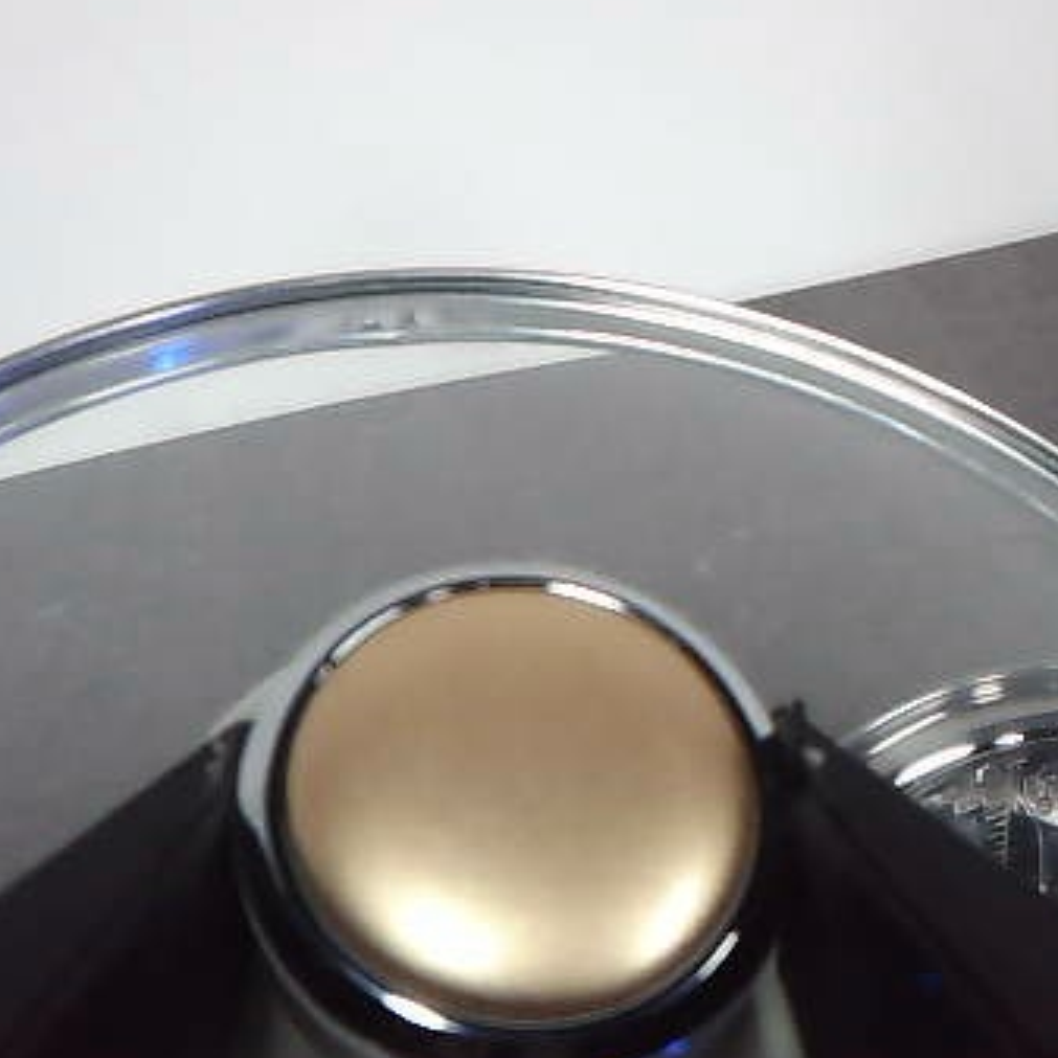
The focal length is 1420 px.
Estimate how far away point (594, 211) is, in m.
0.814
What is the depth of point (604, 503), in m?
0.755
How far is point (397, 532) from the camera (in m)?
0.761
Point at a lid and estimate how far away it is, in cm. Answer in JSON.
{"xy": [472, 579], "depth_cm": 11.7}
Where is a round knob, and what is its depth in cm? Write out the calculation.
Location: (522, 814)
Edges: (284, 823), (754, 787)
Size in pixels = √((754 - 284)² + (823 - 787)²) = 471 px
Physical size ≈ 3.4 cm
Distance = focal length · physical size / size in pixels = 1420 · 3.4 / 471 = 10.3 cm
